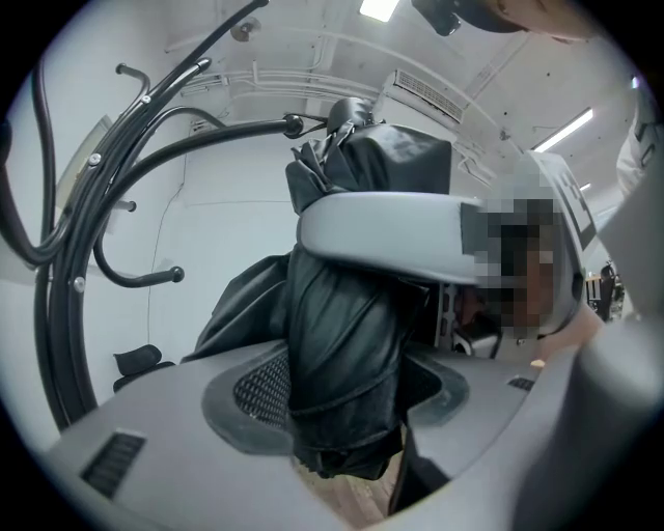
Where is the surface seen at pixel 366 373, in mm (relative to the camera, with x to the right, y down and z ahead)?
(19, 66, 81)

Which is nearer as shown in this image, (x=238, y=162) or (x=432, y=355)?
(x=432, y=355)

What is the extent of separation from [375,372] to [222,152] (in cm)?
190.1

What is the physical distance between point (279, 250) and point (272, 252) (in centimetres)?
5.6

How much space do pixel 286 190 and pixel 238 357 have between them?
138.5 centimetres

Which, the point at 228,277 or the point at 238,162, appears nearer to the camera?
the point at 228,277

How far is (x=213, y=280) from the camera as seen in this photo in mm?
959

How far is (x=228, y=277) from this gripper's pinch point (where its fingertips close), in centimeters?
117.0

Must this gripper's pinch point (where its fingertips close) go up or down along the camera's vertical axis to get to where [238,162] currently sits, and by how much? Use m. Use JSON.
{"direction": "up", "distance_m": 0.983}

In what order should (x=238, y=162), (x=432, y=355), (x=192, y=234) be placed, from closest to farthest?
(x=432, y=355) < (x=192, y=234) < (x=238, y=162)

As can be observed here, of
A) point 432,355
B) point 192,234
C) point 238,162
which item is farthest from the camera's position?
point 238,162

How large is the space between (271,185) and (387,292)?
1426 mm

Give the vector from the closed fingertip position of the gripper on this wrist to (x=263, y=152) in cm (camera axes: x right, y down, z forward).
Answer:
(-68.5, -110.5, 112.8)

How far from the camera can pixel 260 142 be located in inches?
49.27

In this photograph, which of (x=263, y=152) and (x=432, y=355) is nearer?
(x=432, y=355)

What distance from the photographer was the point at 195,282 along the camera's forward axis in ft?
3.008

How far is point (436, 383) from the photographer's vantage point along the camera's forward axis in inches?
2.37

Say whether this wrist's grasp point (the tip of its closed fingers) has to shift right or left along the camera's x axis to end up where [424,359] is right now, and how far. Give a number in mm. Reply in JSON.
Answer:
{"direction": "right", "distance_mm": 46}

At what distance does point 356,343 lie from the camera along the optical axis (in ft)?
0.287

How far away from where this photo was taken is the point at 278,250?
1124mm

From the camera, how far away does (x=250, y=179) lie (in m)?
1.168

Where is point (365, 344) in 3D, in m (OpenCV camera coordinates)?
(0.019, 0.049, 0.086)

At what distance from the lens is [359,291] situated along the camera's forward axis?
0.091 metres

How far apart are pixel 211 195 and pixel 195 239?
0.396 metres

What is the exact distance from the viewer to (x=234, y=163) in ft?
3.789

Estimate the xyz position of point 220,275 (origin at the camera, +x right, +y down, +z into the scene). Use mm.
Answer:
(-816, 89, 981)

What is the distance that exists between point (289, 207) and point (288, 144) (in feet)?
2.473
